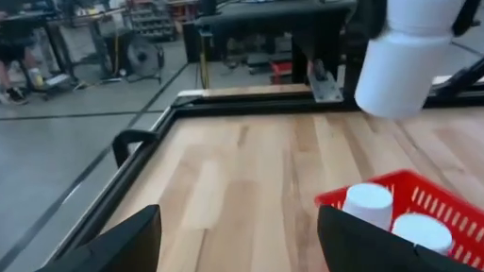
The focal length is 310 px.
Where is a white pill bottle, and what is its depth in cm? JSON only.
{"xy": [406, 53], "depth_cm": 15.5}
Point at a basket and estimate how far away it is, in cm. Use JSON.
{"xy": [481, 234], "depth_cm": 24.8}
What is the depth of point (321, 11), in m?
0.848
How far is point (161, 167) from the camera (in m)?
0.480
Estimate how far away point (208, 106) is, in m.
0.633
